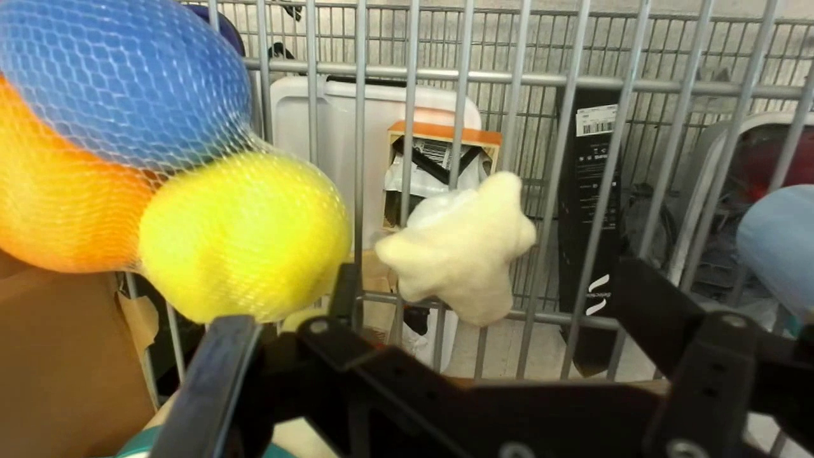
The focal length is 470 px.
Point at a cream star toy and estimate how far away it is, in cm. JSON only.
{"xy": [467, 251], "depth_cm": 17.1}
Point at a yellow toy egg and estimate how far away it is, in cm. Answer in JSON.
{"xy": [245, 236], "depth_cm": 16.0}
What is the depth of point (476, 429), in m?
0.073
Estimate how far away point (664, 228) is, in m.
0.689
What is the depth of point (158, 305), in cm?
25.3
